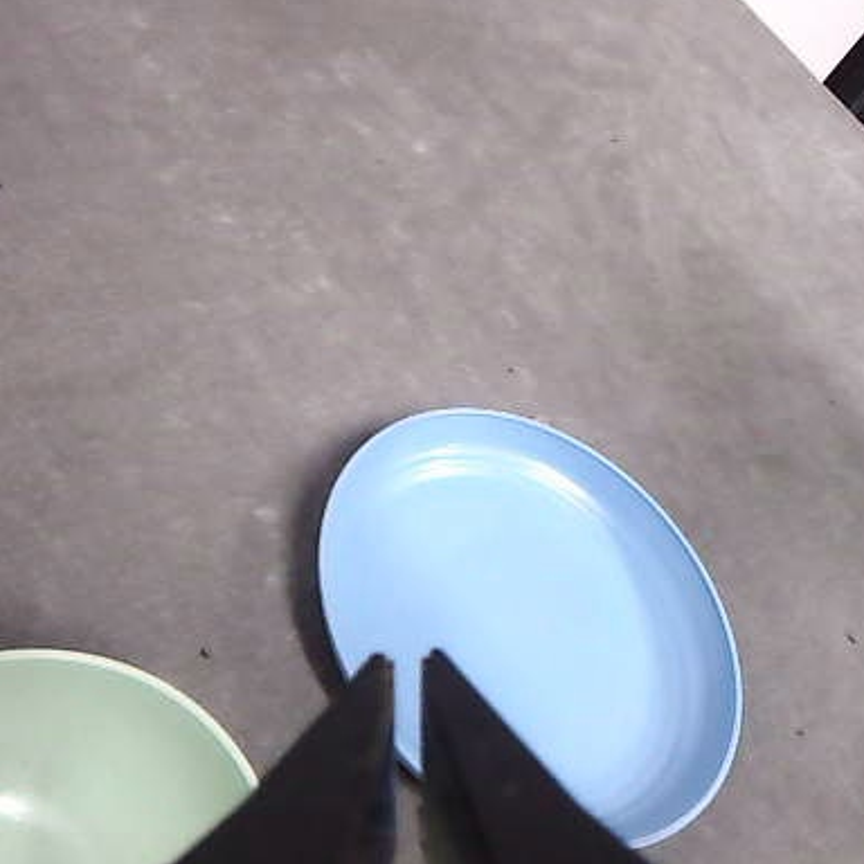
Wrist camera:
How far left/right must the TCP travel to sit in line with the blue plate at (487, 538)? right 3.3cm
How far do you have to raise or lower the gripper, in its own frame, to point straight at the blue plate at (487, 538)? down 13.4cm
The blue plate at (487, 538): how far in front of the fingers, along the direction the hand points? 31.2cm
